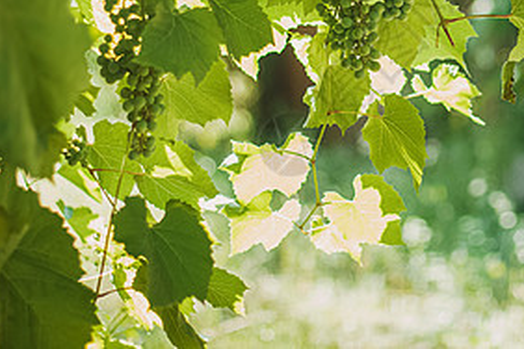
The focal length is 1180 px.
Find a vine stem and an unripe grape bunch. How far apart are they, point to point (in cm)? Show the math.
Vine stem: pixel (110, 225), depth ≈ 113.5 cm
Unripe grape bunch: pixel (125, 64), depth ≈ 109.8 cm
Offset in the image plane ≈ 15.7 cm
Depth offset = 113.5 - 109.8 = 3.7 cm
Distance = sqrt(offset in the image plane^2 + depth offset^2) = sqrt(15.7^2 + 3.7^2) = 16.1 cm
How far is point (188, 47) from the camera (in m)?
1.050
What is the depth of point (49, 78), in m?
0.795
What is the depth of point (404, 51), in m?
1.248
